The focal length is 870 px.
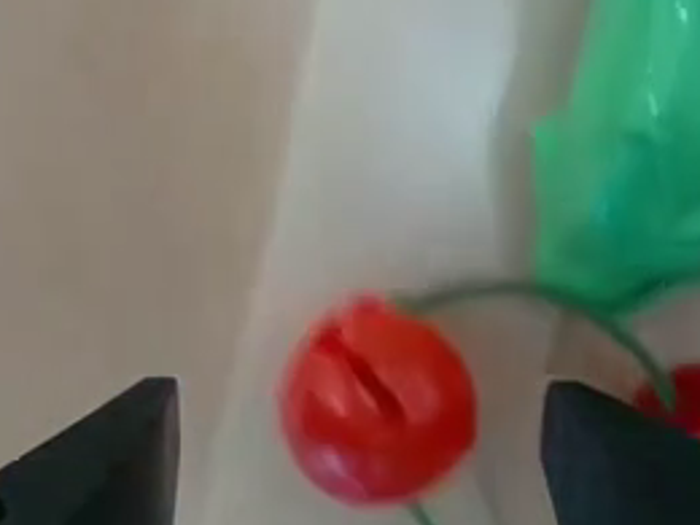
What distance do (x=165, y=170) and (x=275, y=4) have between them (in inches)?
1.07

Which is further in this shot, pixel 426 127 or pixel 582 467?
pixel 426 127

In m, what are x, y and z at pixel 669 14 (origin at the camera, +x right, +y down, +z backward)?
(0.035, -0.028, -0.100)

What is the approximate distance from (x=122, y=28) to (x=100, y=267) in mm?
33

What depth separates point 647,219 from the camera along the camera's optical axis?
104mm

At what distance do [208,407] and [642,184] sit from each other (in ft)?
0.213

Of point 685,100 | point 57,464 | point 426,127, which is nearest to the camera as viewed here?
point 57,464

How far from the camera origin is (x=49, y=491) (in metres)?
0.072

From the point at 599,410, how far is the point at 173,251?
0.194 feet

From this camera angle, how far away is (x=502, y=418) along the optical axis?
5.08 inches

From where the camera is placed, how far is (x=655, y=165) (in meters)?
0.102

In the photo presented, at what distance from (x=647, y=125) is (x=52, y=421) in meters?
0.087

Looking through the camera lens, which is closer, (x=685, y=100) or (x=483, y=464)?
(x=685, y=100)

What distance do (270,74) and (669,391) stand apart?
68mm

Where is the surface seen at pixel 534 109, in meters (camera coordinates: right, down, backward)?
(0.025, -0.021, -0.123)

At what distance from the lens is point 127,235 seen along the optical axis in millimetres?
119

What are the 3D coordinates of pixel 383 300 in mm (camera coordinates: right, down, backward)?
(4, 5, -124)

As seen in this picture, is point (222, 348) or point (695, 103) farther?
point (222, 348)

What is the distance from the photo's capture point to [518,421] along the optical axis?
129 millimetres

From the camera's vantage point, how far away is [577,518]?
98 mm

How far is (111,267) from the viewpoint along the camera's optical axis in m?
0.119

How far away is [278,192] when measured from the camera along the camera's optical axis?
0.121m

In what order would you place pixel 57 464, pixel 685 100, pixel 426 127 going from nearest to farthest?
pixel 57 464 → pixel 685 100 → pixel 426 127
